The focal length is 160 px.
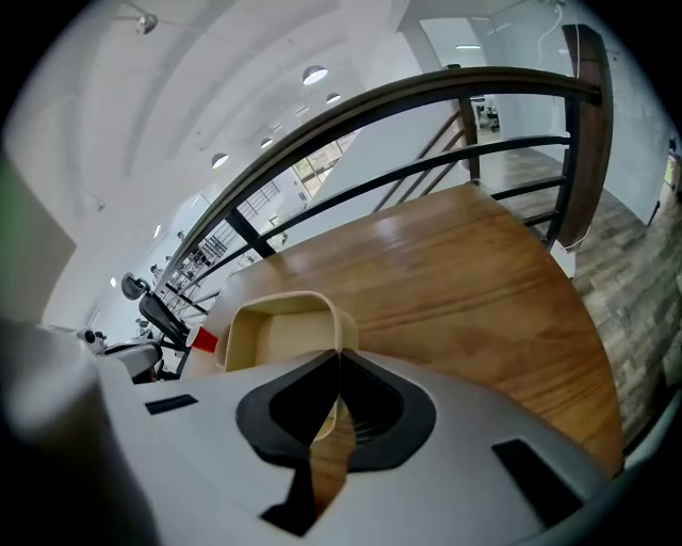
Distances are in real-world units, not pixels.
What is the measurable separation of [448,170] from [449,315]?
2075 mm

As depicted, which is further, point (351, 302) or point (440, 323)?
point (351, 302)

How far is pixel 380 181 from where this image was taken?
1.483 ft

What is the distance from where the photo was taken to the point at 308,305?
0.15 m

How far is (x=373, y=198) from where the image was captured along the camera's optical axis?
1907mm

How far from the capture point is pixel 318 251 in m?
0.43

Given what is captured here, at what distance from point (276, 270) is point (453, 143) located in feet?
6.87

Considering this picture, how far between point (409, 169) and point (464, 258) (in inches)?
13.68

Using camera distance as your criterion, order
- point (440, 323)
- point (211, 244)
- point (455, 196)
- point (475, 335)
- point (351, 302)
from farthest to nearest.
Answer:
1. point (211, 244)
2. point (455, 196)
3. point (351, 302)
4. point (440, 323)
5. point (475, 335)

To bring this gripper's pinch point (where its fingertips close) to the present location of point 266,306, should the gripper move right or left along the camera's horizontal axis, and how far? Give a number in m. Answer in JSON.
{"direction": "left", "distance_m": 0.075}

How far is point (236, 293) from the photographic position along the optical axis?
0.54m

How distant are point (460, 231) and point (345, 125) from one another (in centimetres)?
37.7

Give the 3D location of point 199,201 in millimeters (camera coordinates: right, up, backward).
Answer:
(-4685, 2377, -4162)

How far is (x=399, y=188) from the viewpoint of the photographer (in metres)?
1.74

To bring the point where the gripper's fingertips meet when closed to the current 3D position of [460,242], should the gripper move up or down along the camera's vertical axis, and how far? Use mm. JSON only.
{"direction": "up", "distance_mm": 102}

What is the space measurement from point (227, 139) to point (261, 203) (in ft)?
8.56

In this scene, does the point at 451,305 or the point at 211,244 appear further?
the point at 211,244

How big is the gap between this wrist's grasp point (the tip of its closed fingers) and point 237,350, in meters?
0.14

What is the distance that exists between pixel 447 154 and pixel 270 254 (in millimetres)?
789

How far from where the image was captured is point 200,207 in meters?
4.29

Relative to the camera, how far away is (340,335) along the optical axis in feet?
0.37

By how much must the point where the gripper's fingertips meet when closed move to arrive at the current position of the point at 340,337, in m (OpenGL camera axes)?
(0.008, 0.006, -0.004)

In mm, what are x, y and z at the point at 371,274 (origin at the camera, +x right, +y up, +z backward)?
(59, -6, -288)

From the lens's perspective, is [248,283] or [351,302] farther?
[248,283]

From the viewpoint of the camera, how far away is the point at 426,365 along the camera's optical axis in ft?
0.51

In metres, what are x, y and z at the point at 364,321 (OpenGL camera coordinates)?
(0.039, -0.075, -0.234)

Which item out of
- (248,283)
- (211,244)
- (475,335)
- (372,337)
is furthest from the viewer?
(211,244)
